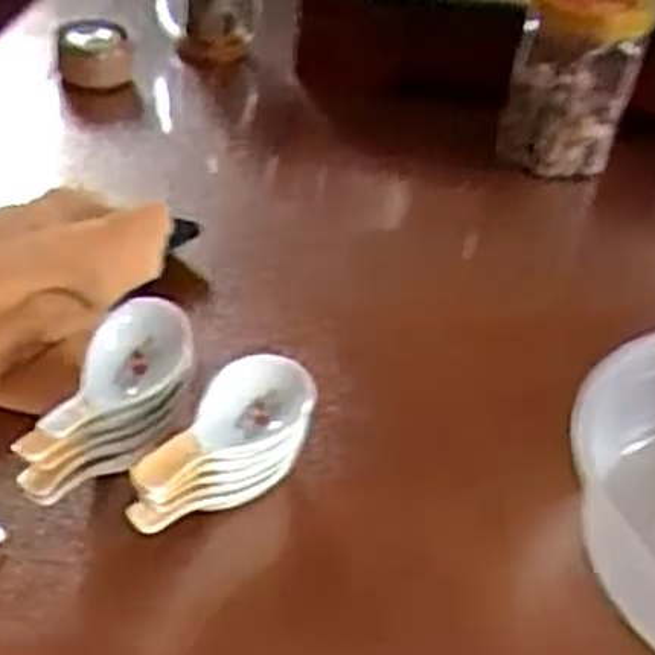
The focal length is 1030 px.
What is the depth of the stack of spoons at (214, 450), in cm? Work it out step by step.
Opposite edges: (300, 362), (145, 534)
True size ≈ 10.8 cm
Apparent size = √((300 - 145)² + (534 - 362)²) = 232 px
Depth = focal length × true size / apparent size = 1030 × 10.8 / 232 = 47.9 cm
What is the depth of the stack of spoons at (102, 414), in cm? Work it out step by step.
Opposite edges: (184, 309), (40, 506)
True size ≈ 11.7 cm
Apparent size = √((184 - 40)² + (506 - 309)²) = 244 px
Depth = focal length × true size / apparent size = 1030 × 11.7 / 244 = 49.4 cm
